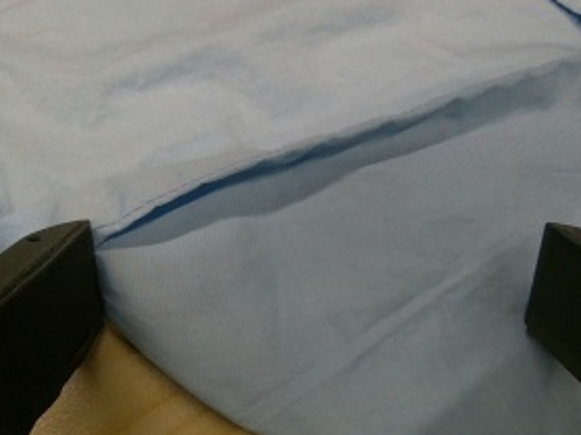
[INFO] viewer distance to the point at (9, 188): 0.098 m
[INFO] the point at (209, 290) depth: 0.087 m
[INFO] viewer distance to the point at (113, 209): 0.093 m
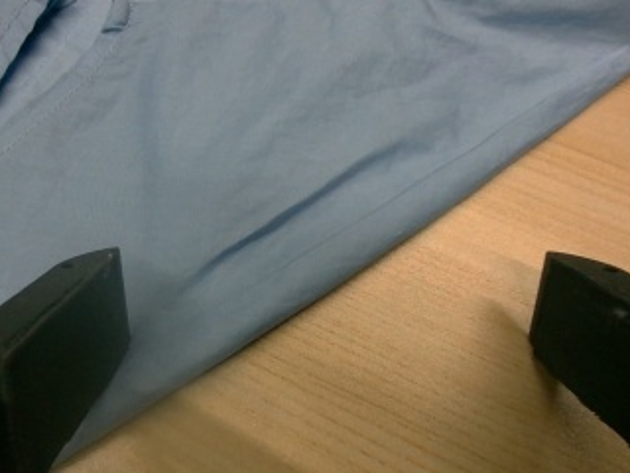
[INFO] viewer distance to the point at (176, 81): 0.128 m
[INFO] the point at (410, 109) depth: 0.128 m
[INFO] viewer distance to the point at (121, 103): 0.123 m
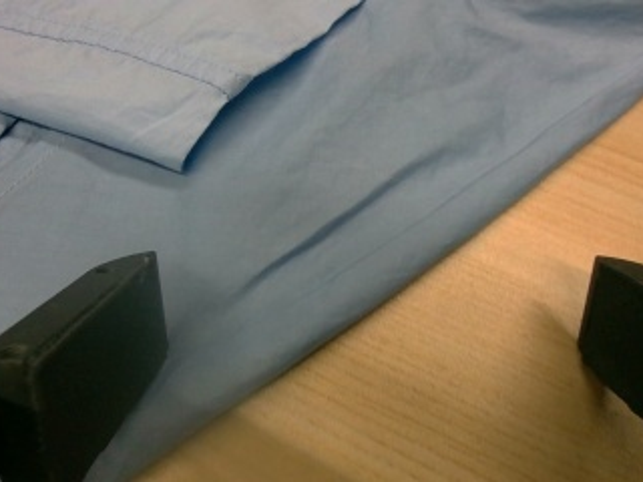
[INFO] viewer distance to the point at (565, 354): 0.094 m
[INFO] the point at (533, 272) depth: 0.103 m
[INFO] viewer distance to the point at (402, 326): 0.098 m
